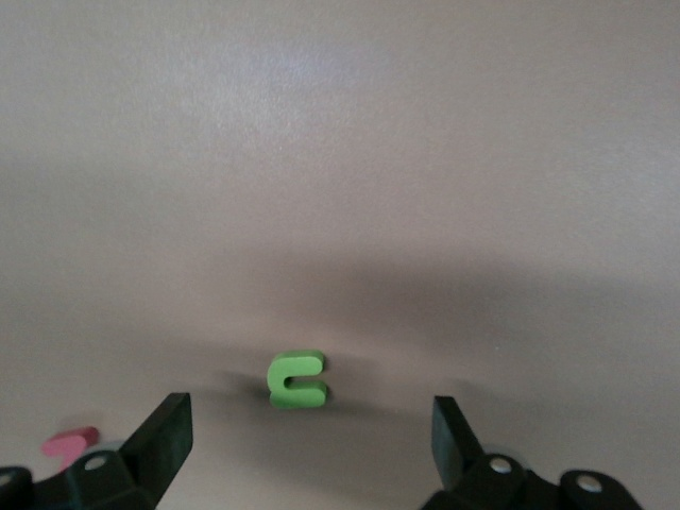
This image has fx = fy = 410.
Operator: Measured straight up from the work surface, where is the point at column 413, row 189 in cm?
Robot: 0.0
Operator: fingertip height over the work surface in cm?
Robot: 1.9
